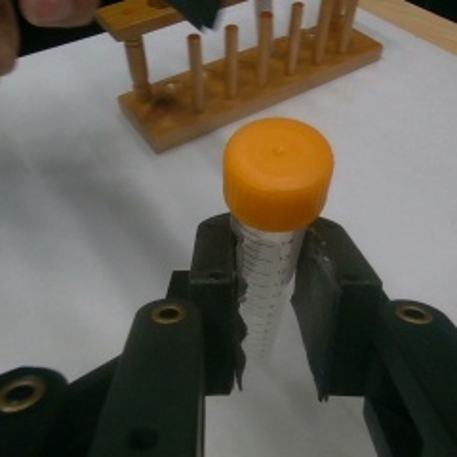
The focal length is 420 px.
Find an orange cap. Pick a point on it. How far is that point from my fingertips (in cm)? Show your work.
Where the fingertips would meet: at (258, 252), depth: about 11.2 cm
Orange cap: at (278, 155), depth: about 6.3 cm
Ahead = object depth - fingertip depth = 6.3 - 11.2 = -4.9 cm
Right of the fingertips: about -0.1 cm
Down from the fingertips: about -1.8 cm
Distance = sqrt(ahead^2 + right^2 + down^2) = sqrt((-4.9)^2 + (-0.1)^2 + (-1.8)^2) = 5.2 cm
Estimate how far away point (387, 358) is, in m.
0.066
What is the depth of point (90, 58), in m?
0.408
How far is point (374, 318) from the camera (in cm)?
7.3
